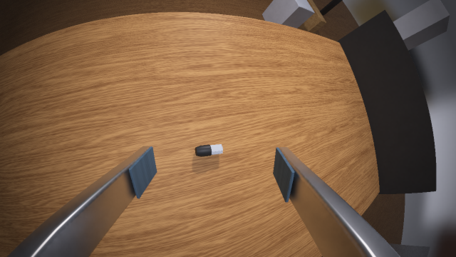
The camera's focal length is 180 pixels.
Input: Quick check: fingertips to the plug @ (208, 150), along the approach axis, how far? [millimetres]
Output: Roughly 80 mm.
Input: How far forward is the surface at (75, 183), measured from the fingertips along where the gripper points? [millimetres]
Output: 13 mm more.
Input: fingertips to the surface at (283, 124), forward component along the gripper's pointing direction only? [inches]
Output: Roughly 6.1 in.
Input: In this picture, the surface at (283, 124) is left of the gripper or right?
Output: Right, that's it.
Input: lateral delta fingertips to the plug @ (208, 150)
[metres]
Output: Probably 0.013 m left.
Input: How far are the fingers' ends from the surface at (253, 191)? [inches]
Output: The surface at (253, 191) is 5.3 in away.
